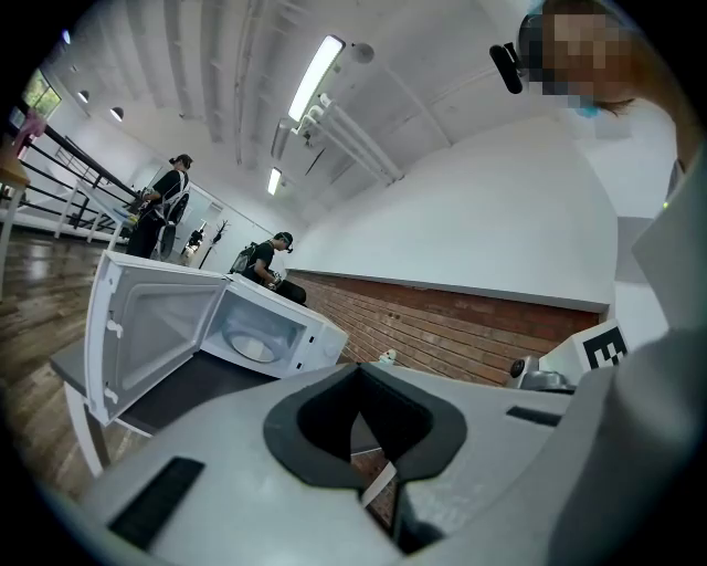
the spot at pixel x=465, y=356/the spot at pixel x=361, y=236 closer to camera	The spot at pixel x=465, y=356.
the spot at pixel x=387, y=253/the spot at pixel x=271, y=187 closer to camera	The spot at pixel x=387, y=253.
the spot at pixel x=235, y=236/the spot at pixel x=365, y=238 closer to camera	The spot at pixel x=365, y=238.
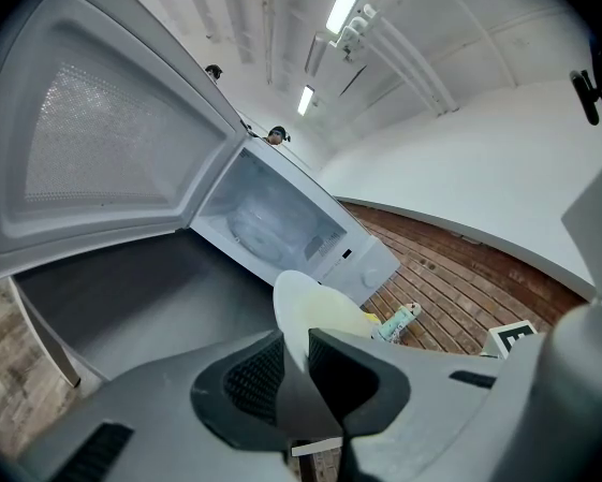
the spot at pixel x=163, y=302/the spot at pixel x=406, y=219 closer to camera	The spot at pixel x=163, y=302.
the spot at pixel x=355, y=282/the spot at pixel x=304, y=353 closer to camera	The spot at pixel x=304, y=353.
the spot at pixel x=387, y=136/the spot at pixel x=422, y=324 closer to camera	The spot at pixel x=422, y=324.
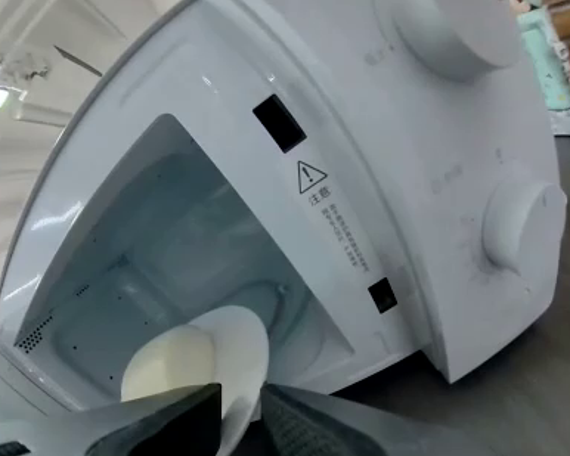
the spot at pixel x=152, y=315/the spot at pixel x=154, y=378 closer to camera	The spot at pixel x=154, y=378.
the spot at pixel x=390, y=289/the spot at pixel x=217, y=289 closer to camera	The spot at pixel x=390, y=289.
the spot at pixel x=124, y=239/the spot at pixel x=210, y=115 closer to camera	The spot at pixel x=210, y=115.
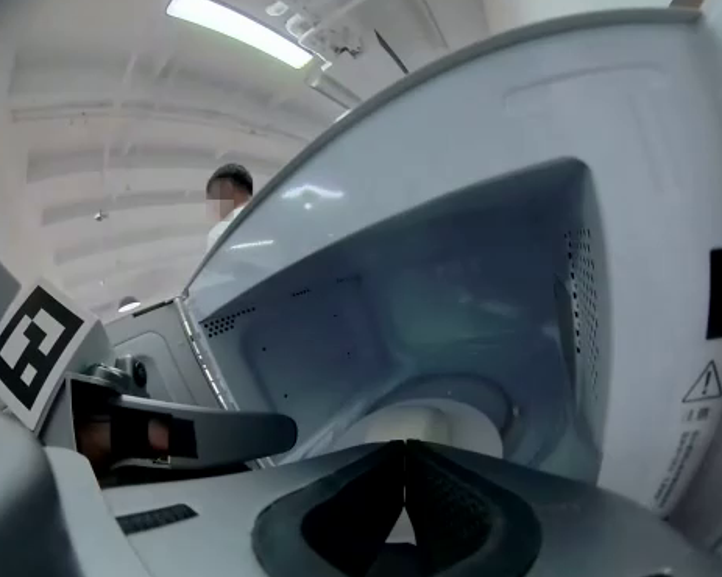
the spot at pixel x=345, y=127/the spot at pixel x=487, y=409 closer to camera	The spot at pixel x=345, y=127.
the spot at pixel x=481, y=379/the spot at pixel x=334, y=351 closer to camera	The spot at pixel x=481, y=379.
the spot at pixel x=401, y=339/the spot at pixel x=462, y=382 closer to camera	The spot at pixel x=462, y=382.
